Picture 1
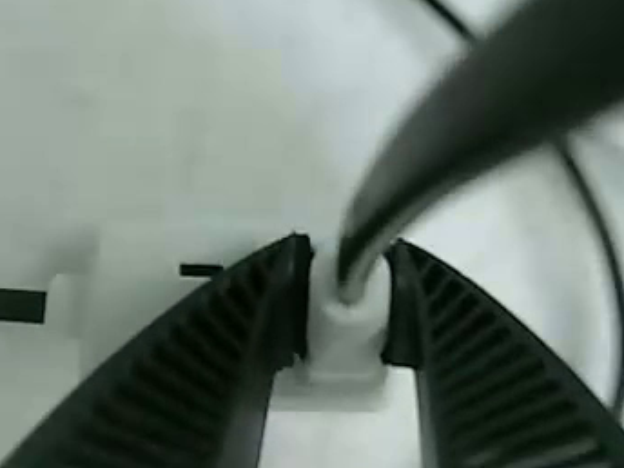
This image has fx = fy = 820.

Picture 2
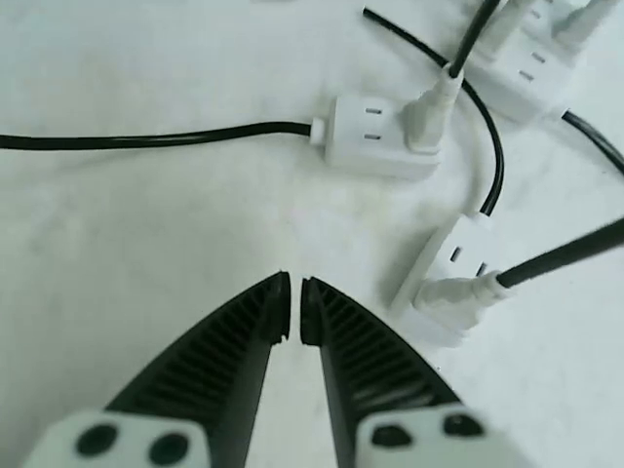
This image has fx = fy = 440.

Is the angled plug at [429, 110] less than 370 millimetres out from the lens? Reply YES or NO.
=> YES.
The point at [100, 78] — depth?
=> About 203 millimetres.
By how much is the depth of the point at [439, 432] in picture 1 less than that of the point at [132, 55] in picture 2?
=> 114 millimetres.
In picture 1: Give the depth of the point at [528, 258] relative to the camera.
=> About 152 millimetres.
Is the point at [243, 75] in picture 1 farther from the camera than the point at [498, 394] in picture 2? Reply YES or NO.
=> NO.
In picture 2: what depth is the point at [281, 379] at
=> About 175 millimetres.
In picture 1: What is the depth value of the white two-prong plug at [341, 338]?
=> About 121 millimetres.
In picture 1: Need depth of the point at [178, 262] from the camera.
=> About 135 millimetres.
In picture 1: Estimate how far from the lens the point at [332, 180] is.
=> About 151 millimetres.
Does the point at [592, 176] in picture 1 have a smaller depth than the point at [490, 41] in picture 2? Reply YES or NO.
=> YES.
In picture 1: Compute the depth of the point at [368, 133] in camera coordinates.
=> About 151 millimetres.
